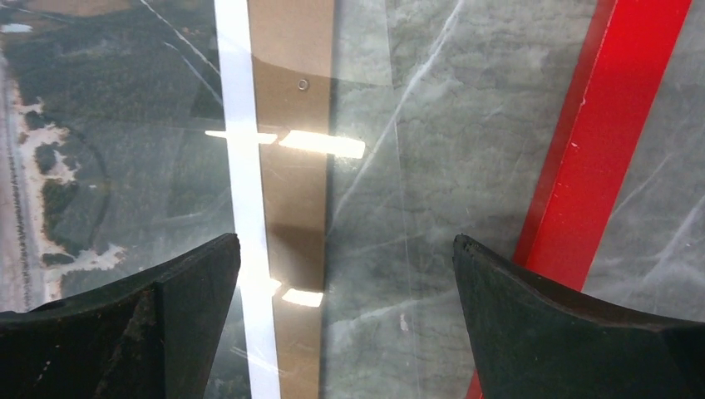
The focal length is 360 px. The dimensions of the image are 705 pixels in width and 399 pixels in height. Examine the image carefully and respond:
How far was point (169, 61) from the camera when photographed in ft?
0.539

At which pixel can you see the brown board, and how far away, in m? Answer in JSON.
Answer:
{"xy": [295, 66], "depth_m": 0.152}

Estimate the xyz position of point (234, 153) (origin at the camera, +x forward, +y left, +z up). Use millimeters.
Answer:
(164, 57, 20)

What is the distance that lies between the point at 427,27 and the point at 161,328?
13.7 centimetres

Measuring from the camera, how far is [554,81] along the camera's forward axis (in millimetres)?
135

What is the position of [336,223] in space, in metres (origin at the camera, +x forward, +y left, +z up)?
(0.161, 0.010, -0.011)

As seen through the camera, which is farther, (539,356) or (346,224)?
(346,224)

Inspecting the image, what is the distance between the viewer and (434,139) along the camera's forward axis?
0.147 m

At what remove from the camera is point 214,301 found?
0.124 meters

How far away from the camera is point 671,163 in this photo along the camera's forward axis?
131mm

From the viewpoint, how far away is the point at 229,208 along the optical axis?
167 mm

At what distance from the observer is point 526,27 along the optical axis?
5.30 inches

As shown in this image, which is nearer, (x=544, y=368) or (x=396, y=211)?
(x=544, y=368)

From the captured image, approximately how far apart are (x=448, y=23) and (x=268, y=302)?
0.144 meters

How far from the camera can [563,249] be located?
5.39 inches

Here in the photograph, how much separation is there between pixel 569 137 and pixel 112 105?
20.2 centimetres

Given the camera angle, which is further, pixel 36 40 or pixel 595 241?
pixel 36 40

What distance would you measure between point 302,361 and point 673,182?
0.559 ft
